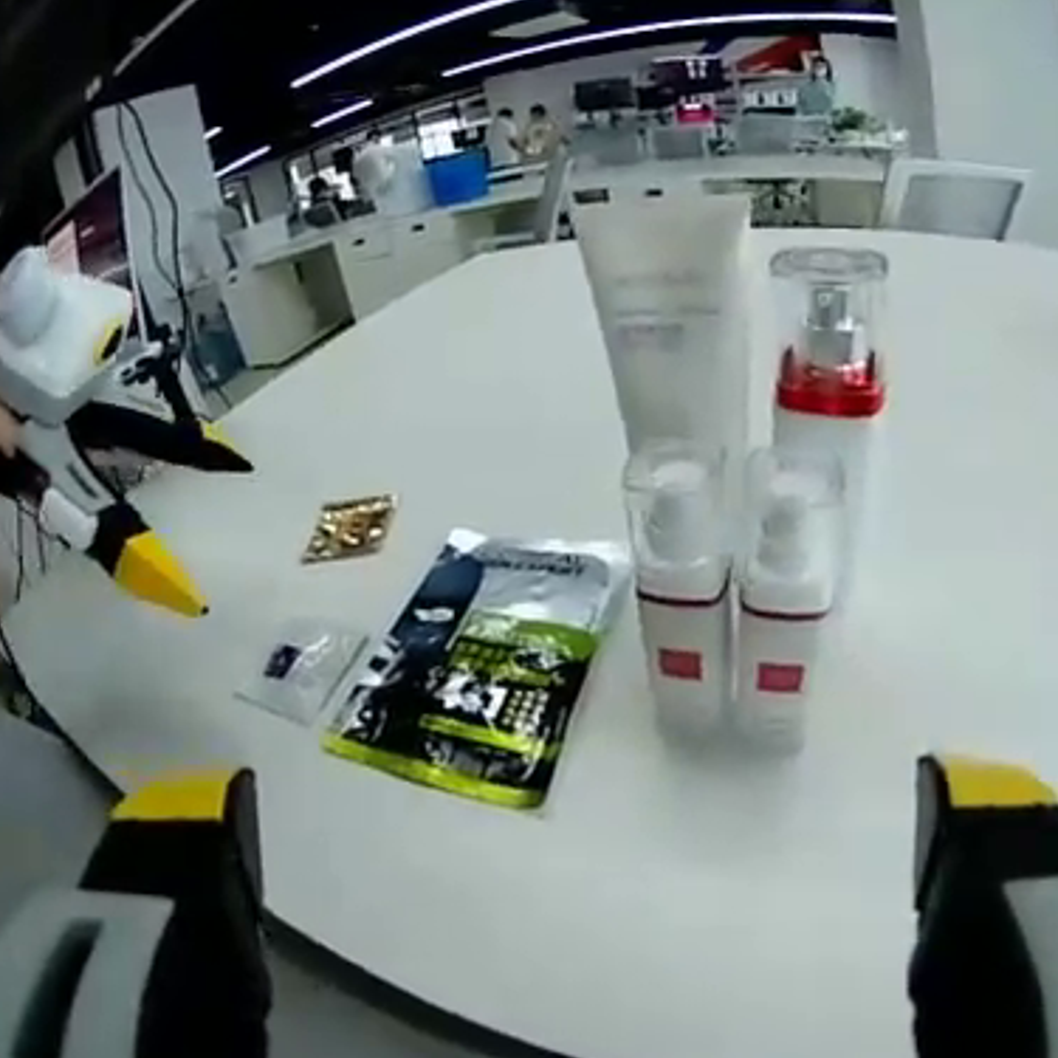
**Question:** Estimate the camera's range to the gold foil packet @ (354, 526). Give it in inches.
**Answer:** Relative to the camera, the gold foil packet @ (354, 526) sits at a depth of 15.8 inches.

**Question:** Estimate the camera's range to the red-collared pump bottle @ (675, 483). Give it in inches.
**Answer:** Relative to the camera, the red-collared pump bottle @ (675, 483) sits at a depth of 6.5 inches.

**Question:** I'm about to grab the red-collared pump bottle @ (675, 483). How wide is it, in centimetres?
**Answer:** The estimated width of the red-collared pump bottle @ (675, 483) is 2.7 centimetres.

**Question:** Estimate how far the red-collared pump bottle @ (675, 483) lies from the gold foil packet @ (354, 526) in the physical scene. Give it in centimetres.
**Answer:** The vector from the gold foil packet @ (354, 526) to the red-collared pump bottle @ (675, 483) has a length of 30.4 centimetres.

